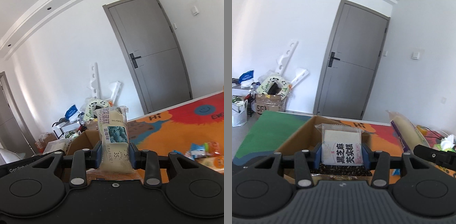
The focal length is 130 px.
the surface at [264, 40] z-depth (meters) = 1.37
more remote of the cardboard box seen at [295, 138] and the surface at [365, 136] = surface at [365, 136]
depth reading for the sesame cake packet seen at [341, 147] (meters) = 0.13
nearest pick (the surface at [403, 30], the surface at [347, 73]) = surface at [403, 30]
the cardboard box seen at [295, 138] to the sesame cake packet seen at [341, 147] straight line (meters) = 0.14
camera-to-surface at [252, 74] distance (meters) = 1.49
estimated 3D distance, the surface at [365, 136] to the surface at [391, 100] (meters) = 1.37
